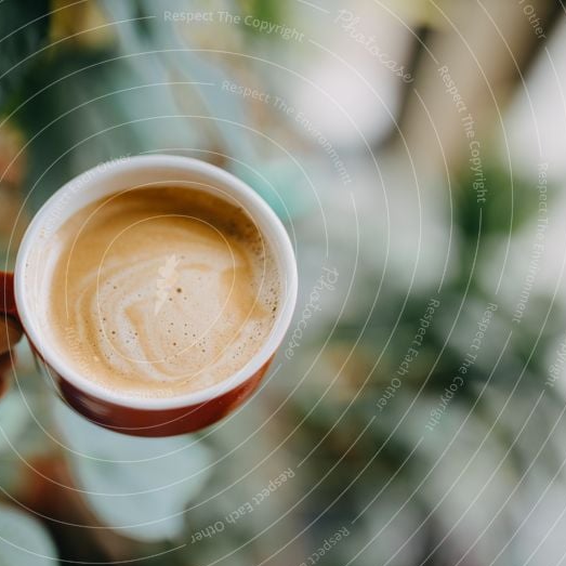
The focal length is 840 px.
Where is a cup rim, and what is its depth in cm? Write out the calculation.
Location: (231, 188)
Edge pixels: (18, 316), (291, 247)
Apparent span = √((291 - 18)² + (316 - 247)²) = 282 px
Real span ≈ 6.4 cm
Distance = focal length · real span / apparent span = 840 · 6.4 / 282 = 19.1 cm
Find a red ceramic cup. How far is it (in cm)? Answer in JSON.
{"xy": [36, 294], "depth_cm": 20.3}
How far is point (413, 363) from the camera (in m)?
0.22
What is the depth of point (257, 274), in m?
0.20
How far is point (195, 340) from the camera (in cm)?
20.1
